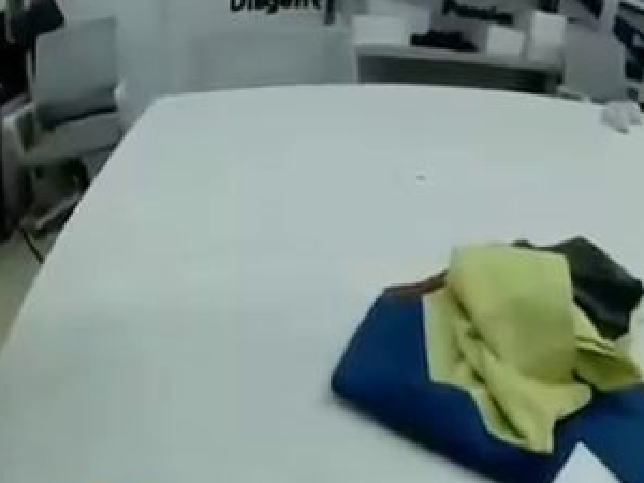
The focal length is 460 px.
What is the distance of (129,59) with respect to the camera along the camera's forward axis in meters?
2.199

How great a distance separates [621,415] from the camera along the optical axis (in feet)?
0.879

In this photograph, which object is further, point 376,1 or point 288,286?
point 376,1

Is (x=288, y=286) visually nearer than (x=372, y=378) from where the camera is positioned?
No

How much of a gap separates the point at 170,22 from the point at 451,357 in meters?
2.629

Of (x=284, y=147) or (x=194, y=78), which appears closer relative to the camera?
(x=284, y=147)

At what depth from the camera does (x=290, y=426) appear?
0.935ft

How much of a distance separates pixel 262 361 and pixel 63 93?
217.0cm

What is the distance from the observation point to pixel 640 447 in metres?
0.242

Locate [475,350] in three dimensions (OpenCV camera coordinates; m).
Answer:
(0.110, 0.079, 0.309)

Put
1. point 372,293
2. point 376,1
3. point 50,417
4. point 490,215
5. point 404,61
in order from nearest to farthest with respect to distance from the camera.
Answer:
point 50,417 → point 372,293 → point 490,215 → point 376,1 → point 404,61

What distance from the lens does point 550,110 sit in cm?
103.8

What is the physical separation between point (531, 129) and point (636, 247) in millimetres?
457

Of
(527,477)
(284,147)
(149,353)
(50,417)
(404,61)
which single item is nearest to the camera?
(527,477)

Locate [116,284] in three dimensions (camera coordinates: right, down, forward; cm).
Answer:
(-20.6, 3.6, 42.0)

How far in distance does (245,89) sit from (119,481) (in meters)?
1.059

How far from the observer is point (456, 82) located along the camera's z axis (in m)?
2.694

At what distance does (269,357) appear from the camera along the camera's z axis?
0.339m

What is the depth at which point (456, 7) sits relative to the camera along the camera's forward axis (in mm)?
2591

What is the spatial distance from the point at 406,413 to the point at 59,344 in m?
0.302

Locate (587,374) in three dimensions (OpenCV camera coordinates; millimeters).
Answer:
(193, 95, 283)

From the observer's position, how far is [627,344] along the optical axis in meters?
0.333

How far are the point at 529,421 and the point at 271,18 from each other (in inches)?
105.70
